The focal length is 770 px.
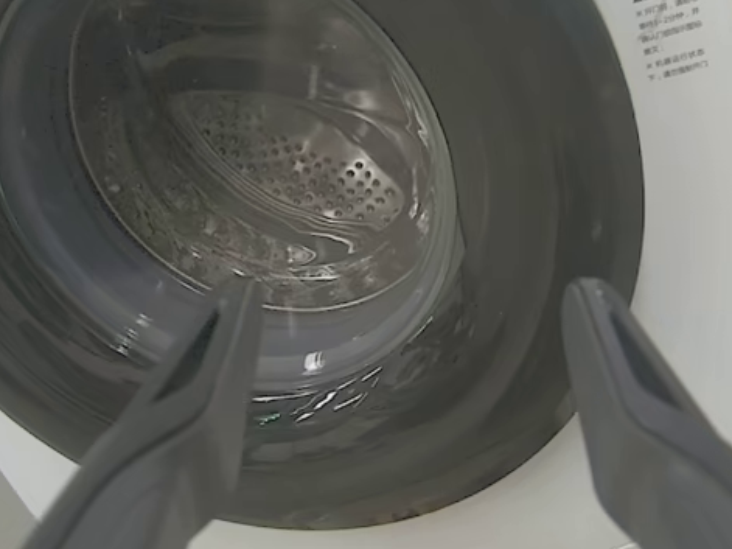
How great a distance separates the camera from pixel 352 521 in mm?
525

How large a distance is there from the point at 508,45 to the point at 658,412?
0.29m

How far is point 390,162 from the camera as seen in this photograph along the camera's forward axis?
470mm

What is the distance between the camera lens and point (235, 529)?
24.04 inches

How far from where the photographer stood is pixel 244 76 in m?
0.46

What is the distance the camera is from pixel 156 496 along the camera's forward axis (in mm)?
78

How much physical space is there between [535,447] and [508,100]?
0.21 m

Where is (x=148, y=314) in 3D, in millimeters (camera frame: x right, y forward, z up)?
(-156, 553, -29)

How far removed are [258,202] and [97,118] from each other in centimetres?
11.7

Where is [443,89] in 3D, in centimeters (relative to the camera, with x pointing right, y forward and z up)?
(3.8, 37.6, 9.2)

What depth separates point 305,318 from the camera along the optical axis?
54.7 centimetres

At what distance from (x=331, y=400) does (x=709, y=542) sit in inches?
17.39

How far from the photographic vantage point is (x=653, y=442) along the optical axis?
0.259 feet

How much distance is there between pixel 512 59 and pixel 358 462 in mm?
280

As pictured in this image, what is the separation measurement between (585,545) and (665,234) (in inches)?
9.95

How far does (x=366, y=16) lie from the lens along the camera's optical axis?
0.38 metres

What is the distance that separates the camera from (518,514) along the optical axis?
1.793 ft

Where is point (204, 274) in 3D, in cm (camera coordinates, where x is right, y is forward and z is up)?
(-11.7, 55.6, 0.0)
